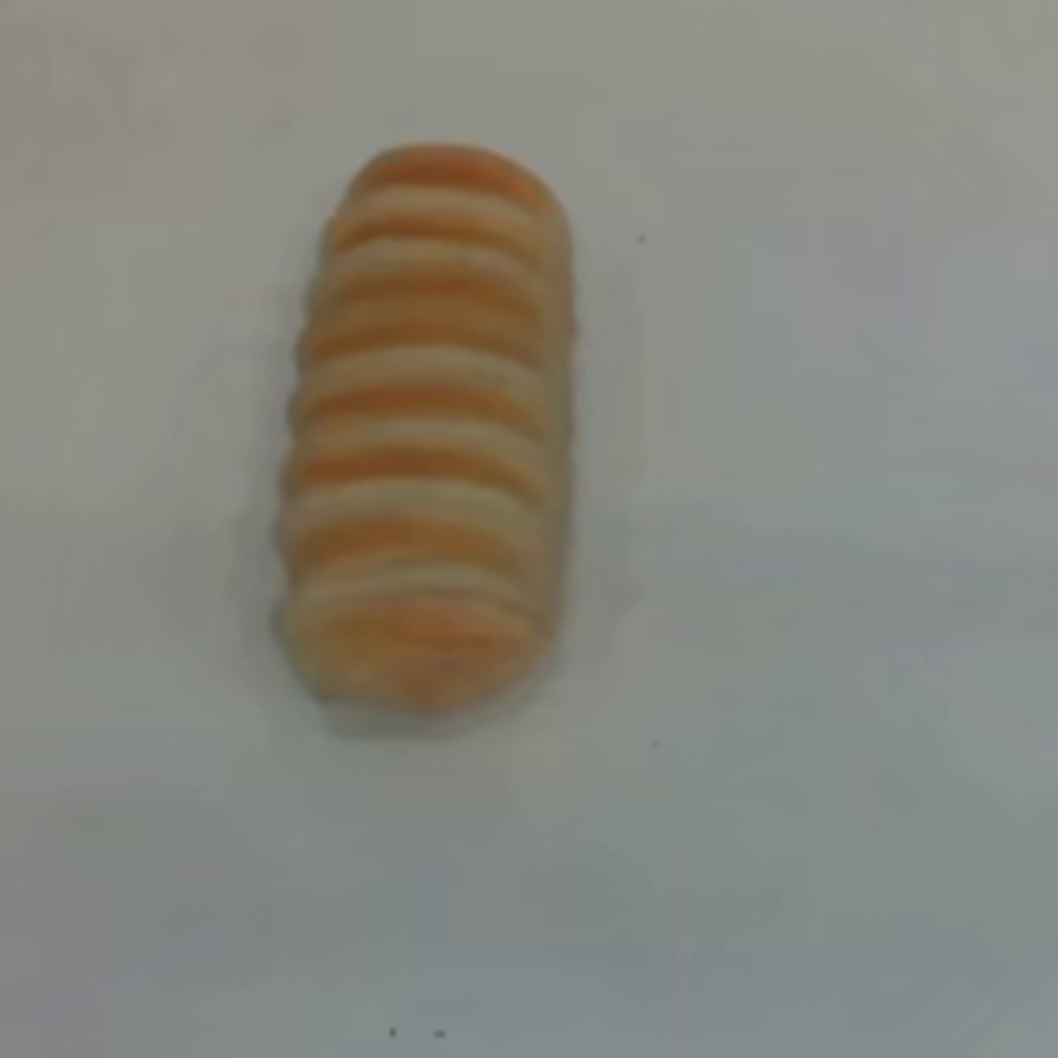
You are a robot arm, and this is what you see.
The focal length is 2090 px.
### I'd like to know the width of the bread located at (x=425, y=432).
About 65 millimetres.

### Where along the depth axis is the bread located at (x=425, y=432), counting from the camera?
About 459 millimetres.

